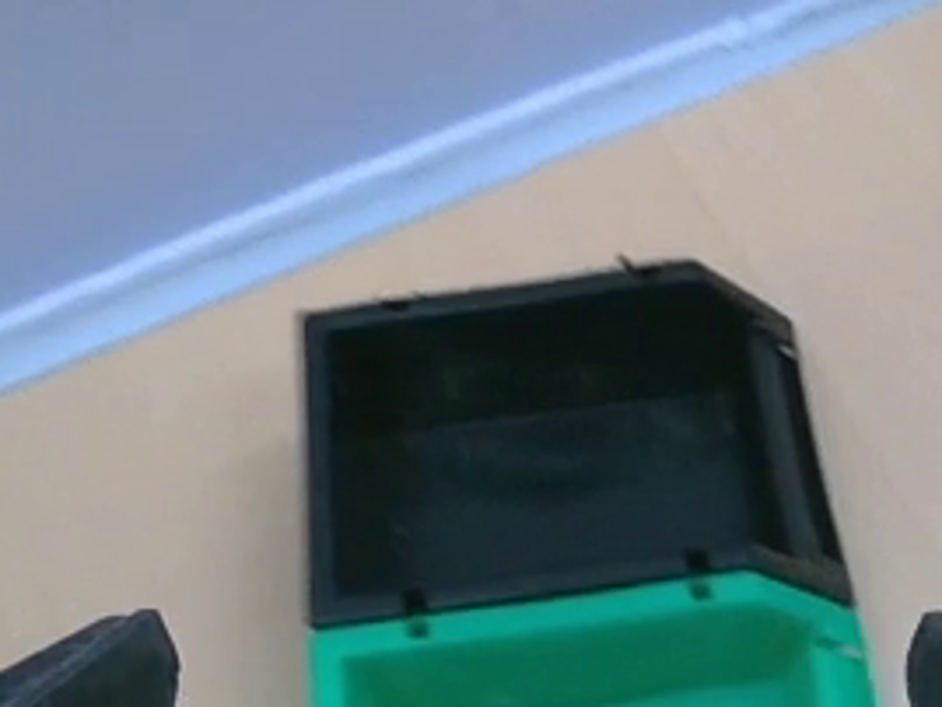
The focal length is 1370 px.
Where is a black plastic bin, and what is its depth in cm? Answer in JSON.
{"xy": [600, 432], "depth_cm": 53.7}
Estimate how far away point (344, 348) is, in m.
0.48
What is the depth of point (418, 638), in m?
0.43
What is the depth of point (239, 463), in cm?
54.3
